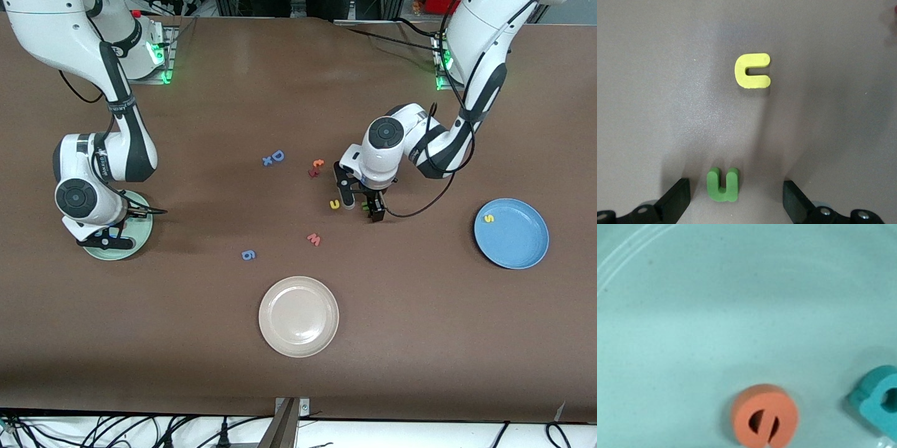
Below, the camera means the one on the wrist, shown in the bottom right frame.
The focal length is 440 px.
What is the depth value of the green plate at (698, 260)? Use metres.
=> 0.149m.
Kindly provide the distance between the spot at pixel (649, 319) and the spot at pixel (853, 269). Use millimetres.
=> 75mm.
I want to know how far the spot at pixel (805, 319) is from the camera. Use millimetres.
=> 166mm.
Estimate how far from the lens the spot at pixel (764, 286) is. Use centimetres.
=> 15.8cm.
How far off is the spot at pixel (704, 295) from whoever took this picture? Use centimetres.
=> 15.4cm.
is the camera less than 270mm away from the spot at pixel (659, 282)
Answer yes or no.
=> Yes.
